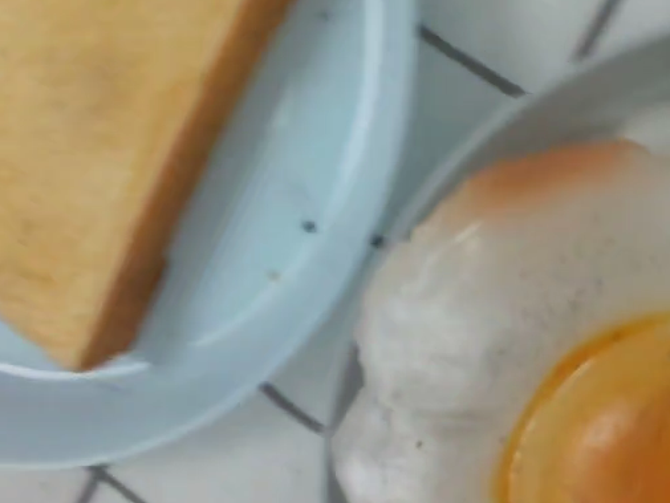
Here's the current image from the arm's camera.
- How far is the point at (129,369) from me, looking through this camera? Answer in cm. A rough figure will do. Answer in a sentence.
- The depth of the point at (129,369) is 26 centimetres.
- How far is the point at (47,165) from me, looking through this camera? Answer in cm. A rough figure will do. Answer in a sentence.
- The depth of the point at (47,165) is 24 centimetres.
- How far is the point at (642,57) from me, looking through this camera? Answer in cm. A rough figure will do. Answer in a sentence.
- The depth of the point at (642,57) is 20 centimetres.
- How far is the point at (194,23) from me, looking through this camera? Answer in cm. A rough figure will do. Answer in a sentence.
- The depth of the point at (194,23) is 22 centimetres.
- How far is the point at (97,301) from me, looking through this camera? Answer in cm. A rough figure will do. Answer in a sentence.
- The depth of the point at (97,301) is 24 centimetres.
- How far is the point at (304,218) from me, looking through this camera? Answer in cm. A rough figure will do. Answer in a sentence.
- The depth of the point at (304,218) is 24 centimetres.
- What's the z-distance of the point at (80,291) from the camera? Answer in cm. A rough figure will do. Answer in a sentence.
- The point at (80,291) sits 24 centimetres from the camera.
